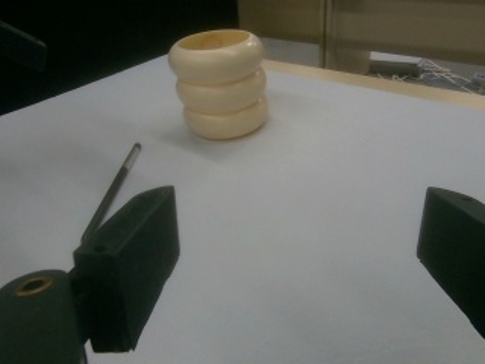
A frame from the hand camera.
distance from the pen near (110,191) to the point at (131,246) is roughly 26.5 centimetres
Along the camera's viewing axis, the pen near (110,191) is 31.8 centimetres out.
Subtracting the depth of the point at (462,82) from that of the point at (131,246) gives -177.0 centimetres.
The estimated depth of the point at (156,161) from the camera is 35.8 centimetres.
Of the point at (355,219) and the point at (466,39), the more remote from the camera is the point at (466,39).
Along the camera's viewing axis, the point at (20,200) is 33.1 centimetres out.
